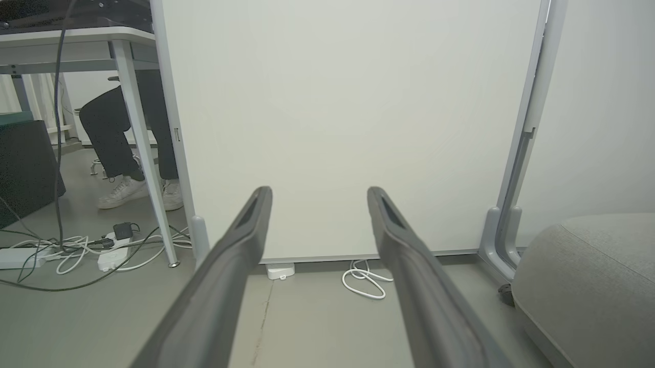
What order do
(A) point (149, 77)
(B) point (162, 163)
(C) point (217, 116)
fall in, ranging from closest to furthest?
1. (C) point (217, 116)
2. (A) point (149, 77)
3. (B) point (162, 163)

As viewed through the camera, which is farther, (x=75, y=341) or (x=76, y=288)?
(x=76, y=288)

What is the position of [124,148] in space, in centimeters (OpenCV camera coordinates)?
(-121.6, -16.9, 145.4)

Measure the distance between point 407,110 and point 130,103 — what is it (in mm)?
848

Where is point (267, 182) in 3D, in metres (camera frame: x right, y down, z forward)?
(-0.178, 0.017, 0.742)

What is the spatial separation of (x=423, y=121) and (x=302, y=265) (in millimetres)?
641

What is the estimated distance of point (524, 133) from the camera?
0.75 metres

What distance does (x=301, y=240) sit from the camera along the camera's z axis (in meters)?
0.82

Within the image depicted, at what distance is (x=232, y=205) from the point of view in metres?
0.76

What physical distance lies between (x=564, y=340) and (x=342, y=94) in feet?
2.38

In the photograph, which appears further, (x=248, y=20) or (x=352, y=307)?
(x=352, y=307)

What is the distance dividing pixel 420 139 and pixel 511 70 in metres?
0.31

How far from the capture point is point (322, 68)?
647 millimetres

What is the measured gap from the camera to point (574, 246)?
1.586 feet

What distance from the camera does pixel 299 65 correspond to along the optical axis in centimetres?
64.0

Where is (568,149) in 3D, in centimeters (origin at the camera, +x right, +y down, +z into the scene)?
(76.4, -8.7, 76.8)

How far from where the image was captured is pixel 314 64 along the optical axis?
64.2 cm

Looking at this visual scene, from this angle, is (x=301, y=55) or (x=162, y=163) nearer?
(x=301, y=55)

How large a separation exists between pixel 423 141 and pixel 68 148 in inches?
141.82

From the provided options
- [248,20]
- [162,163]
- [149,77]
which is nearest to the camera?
[248,20]

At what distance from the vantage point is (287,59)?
2.080ft

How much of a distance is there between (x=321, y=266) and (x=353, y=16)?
0.79 meters

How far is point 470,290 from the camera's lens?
2.614ft
